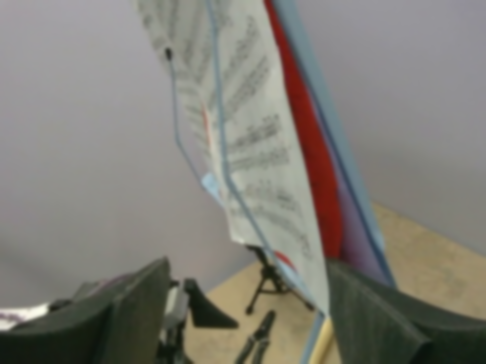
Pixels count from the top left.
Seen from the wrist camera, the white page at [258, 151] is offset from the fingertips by 7 millimeters right.
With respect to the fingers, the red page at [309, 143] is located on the right.
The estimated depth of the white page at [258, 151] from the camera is 195 millimeters.
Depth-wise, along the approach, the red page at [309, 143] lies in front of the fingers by 43 millimeters.
